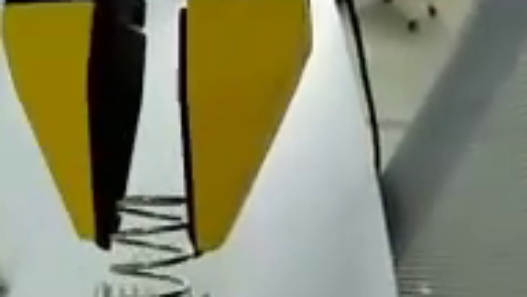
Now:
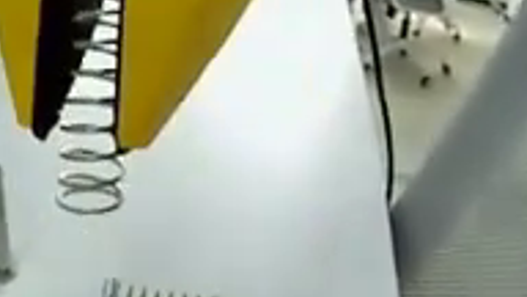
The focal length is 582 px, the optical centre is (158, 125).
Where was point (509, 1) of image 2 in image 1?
out of view
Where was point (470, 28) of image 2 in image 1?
out of view
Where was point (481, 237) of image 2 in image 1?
[474, 201]
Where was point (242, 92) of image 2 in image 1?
hidden
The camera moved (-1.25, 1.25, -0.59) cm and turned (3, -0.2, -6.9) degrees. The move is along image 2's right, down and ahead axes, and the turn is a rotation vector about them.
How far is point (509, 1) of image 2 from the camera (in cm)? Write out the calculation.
Same point in image 1: out of view, so can't triangulate
Estimated depth ≈ 424.4 cm
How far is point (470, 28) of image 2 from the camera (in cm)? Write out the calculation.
Same point in image 1: out of view, so can't triangulate
Estimated depth ≈ 412.1 cm
